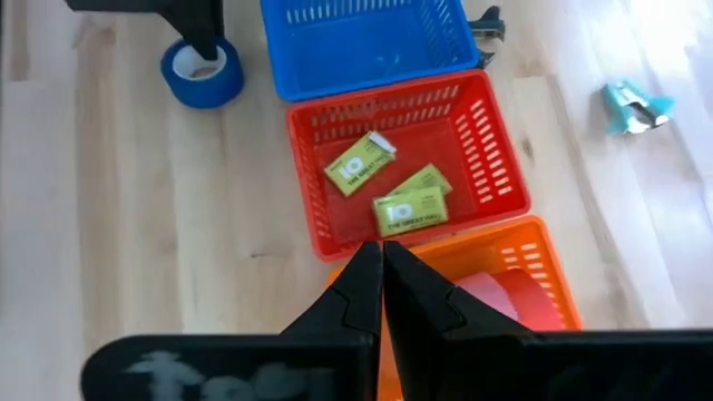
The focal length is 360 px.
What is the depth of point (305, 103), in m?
0.258
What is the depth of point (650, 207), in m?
0.315
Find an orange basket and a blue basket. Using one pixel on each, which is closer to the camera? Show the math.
Orange basket: pixel (457, 260), depth ≈ 29.4 cm
Blue basket: pixel (362, 45), depth ≈ 33.2 cm
Comparison: 29.4 < 33.2
Closer to the camera: orange basket
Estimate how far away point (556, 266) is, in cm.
24.2
